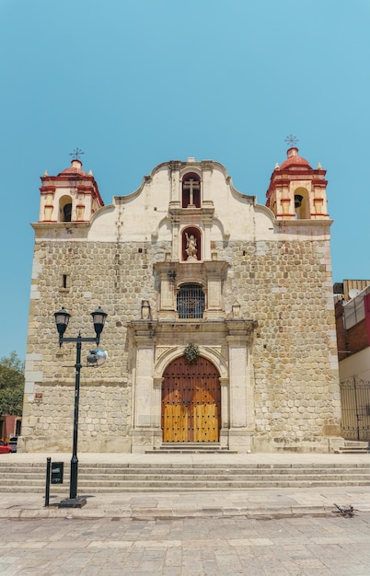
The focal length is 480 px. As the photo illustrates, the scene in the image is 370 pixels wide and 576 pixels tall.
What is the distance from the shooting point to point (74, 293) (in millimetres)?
17766

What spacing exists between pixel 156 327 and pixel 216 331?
84.8 inches

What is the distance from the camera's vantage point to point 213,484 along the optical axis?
11188 mm

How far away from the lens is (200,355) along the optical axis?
17156 millimetres

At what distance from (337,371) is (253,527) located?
34.0ft

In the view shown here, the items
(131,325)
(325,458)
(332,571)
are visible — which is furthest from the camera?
(131,325)

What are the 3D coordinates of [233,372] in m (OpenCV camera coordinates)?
(1.66, 2.90, 16.69)

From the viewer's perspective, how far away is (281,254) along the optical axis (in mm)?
18016

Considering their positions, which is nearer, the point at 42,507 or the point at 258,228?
the point at 42,507

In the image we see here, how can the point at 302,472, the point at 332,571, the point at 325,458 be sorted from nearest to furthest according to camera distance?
the point at 332,571 < the point at 302,472 < the point at 325,458

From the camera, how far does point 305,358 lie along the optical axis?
17.0 metres

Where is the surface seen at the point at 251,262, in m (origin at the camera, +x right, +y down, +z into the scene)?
(2.47, -0.94, 17.94)

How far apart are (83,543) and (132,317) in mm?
11101

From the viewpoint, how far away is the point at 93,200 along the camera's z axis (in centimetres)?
1952

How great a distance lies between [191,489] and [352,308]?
14.5 metres

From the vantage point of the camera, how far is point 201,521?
802cm

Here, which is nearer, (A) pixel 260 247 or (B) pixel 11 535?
(B) pixel 11 535

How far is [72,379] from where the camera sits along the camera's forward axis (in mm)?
16953

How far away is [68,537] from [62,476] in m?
2.45

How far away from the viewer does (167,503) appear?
912 centimetres

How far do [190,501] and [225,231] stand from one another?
10.9m

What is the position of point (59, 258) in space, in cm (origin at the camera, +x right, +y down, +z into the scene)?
(-470, -112, 1814)

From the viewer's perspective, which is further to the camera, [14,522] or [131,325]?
[131,325]
